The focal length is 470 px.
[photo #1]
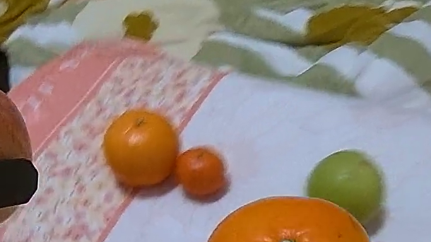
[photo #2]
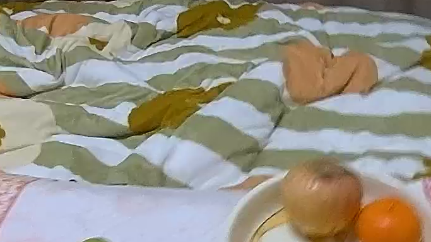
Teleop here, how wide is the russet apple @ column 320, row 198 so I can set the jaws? approximately 0.069 m
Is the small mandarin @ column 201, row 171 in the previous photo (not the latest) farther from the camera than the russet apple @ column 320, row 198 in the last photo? no
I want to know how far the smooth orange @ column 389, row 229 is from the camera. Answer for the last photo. approximately 0.393 m
